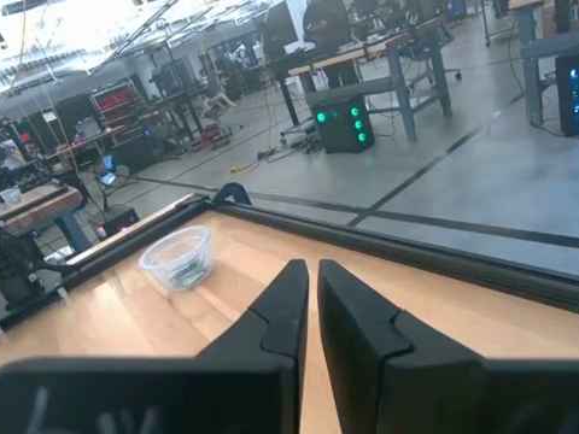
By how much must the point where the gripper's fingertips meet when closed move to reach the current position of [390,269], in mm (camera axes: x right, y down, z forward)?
(101, 38, 314)

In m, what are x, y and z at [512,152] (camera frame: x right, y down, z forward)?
(1.526, -0.444, 2.720)

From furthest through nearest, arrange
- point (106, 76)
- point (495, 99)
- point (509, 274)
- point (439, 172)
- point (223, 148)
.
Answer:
point (223, 148) > point (106, 76) > point (495, 99) > point (439, 172) > point (509, 274)

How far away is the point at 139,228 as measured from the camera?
812mm

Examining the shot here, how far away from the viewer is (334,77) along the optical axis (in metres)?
3.59

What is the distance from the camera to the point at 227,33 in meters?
4.40

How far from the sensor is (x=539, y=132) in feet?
9.39

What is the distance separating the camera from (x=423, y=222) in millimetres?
2311

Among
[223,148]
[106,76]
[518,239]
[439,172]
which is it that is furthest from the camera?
[223,148]

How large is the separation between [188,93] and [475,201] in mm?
3448

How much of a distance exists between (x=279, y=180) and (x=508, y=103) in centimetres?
211.9

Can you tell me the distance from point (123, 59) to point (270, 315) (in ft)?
15.88

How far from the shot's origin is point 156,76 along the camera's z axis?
4374mm

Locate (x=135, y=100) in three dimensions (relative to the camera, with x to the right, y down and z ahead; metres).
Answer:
(-1.742, -1.317, 4.356)

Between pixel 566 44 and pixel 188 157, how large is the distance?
3.86 metres

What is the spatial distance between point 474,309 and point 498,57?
400.4 centimetres

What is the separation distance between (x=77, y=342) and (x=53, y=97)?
425.6cm

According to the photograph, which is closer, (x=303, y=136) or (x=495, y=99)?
(x=495, y=99)

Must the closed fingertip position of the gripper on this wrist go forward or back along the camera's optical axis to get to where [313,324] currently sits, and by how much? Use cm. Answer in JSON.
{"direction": "forward", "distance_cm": 27.6}

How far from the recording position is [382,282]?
16.06 inches

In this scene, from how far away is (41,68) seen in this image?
3.81 meters

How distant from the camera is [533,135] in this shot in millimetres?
2852

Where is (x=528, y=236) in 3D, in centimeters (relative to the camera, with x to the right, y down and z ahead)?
(112.9, 9.4, 187.1)

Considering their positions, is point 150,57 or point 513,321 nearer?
point 513,321

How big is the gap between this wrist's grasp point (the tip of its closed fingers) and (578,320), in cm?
27.7

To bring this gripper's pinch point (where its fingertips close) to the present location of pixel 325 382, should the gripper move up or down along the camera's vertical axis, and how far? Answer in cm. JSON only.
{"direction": "down", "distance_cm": 11.5}

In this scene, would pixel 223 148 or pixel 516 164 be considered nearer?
pixel 516 164
